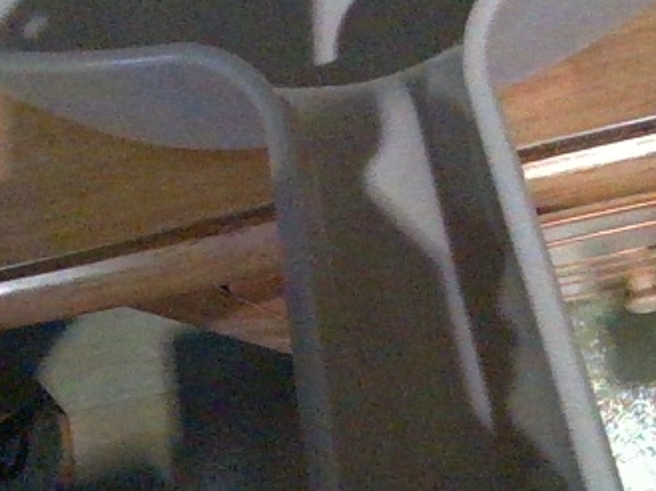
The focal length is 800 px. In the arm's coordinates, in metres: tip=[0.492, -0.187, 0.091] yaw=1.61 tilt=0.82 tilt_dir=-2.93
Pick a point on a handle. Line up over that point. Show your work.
Handle: pixel (425, 460)
Spot straight below the gripper: (374, 436)
Error right in the image ≈ 0.006 m
Error up in the image ≈ -0.003 m
Image right, in the arm's axes = (cos(yaw), sin(yaw)) = (cos(1.61), sin(1.61)) = (-0.039, 0.999)
Image up, in the arm's axes = (-sin(yaw), cos(yaw)) = (-0.999, -0.039)
Move = error right * image right + error up * image up = 0.006 * (-0.039, 0.999) + (-0.003) * (-0.999, -0.039) = (0.003, 0.006) m
Goal = tip + move = (0.492, -0.187) + (0.003, 0.006) = (0.495, -0.181) m
Length of the move = sqrt(0.003^2 + 0.006^2) = 0.007 m
Lined up already (within 0.02 m)? 0.007 < 0.02, so yes
